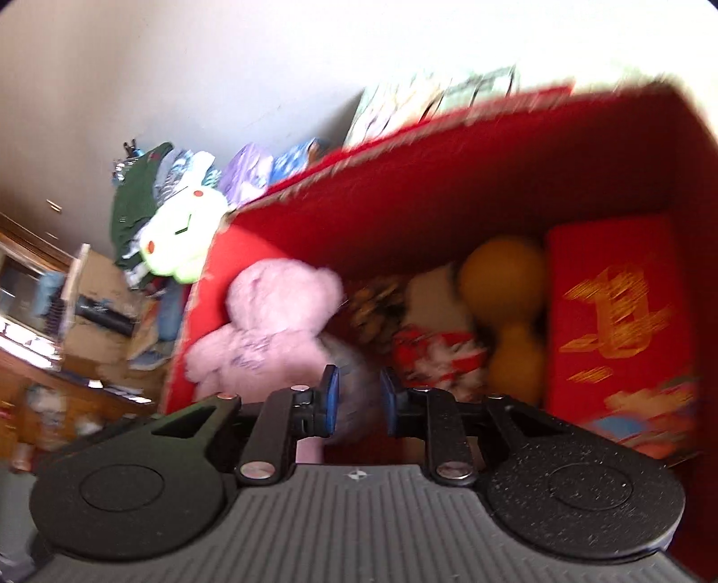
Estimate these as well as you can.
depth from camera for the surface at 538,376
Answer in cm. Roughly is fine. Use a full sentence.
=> The depth of the surface at 538,376 is 15 centimeters.
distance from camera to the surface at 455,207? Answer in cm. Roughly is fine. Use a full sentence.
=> The surface at 455,207 sits 18 centimeters from the camera.
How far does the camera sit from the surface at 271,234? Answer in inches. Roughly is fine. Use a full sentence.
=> From the lens, the surface at 271,234 is about 10 inches away.
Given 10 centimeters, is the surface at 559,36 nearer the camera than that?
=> No
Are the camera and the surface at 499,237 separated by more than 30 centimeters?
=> No
